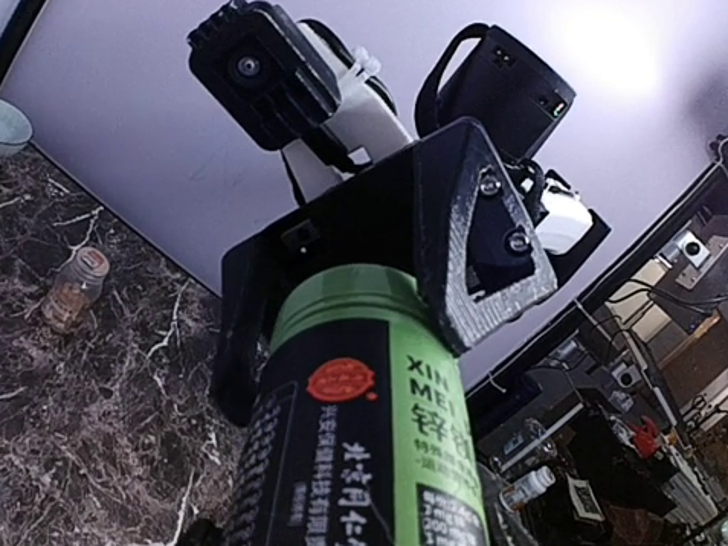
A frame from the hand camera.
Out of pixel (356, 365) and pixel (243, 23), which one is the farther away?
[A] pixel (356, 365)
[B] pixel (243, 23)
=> [B] pixel (243, 23)
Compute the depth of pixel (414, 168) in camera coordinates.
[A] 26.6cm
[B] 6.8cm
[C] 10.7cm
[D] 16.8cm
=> [D] 16.8cm
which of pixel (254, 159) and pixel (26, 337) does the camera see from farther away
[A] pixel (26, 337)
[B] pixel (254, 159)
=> [B] pixel (254, 159)
